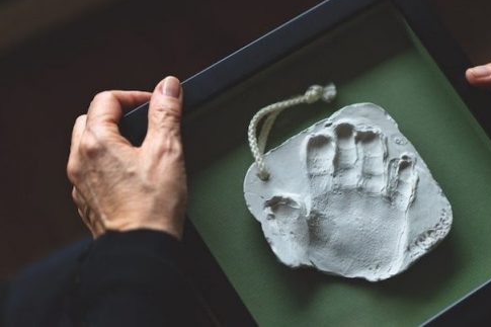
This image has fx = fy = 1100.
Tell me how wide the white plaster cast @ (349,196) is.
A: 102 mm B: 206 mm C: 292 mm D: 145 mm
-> D
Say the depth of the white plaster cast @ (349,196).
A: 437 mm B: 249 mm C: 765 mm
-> C
